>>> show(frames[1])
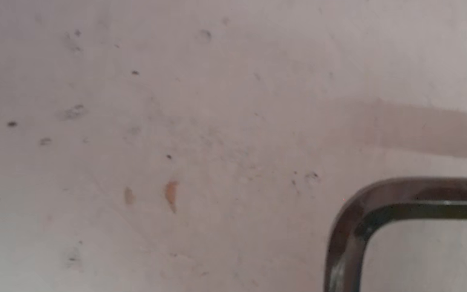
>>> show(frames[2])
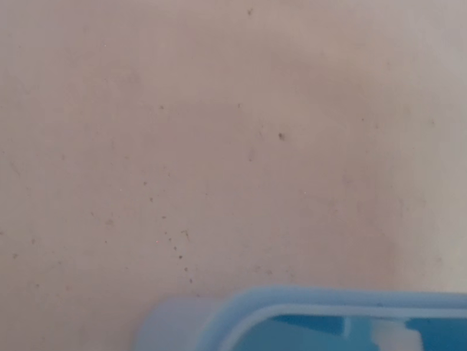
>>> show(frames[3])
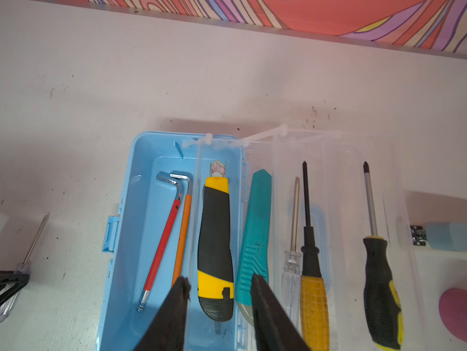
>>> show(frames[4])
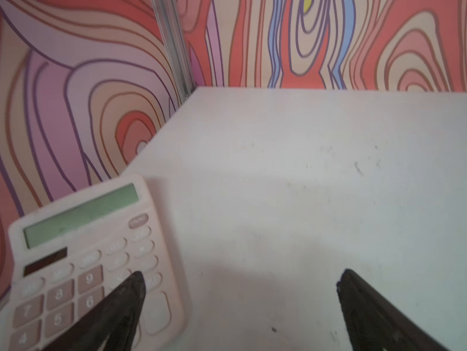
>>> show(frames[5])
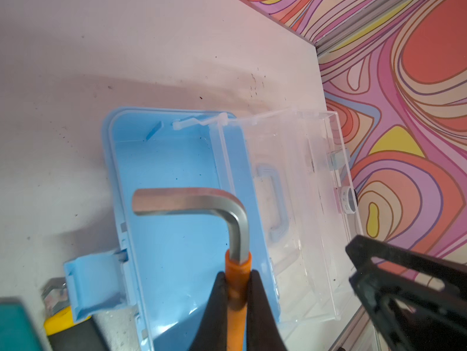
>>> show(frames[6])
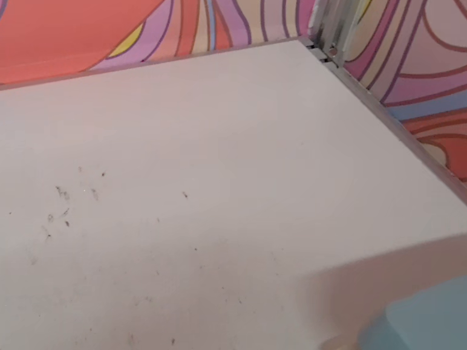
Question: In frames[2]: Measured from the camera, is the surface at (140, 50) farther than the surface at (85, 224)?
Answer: Yes

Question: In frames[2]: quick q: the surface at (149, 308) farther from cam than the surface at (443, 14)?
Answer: No

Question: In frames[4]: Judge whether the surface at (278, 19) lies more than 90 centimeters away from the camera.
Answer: No

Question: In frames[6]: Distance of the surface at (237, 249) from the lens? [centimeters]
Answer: About 31.0 centimeters from the camera.

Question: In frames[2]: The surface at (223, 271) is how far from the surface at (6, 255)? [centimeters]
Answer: 8.7 centimeters or so.

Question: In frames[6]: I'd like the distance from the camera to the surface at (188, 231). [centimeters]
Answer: Maybe 31.2 centimeters.

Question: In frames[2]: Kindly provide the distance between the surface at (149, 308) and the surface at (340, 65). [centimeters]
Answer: They're about 14.6 centimeters apart.

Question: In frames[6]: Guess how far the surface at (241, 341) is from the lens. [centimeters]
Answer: Close to 26.6 centimeters.

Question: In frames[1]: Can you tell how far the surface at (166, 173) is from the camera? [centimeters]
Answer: About 12.0 centimeters from the camera.

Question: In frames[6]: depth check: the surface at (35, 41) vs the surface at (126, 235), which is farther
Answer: The surface at (35, 41) sits farther back.

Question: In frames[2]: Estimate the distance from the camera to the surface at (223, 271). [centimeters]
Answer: It's about 16.7 centimeters away.

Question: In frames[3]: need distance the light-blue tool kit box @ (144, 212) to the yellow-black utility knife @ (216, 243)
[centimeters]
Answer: It's about 15.0 centimeters.

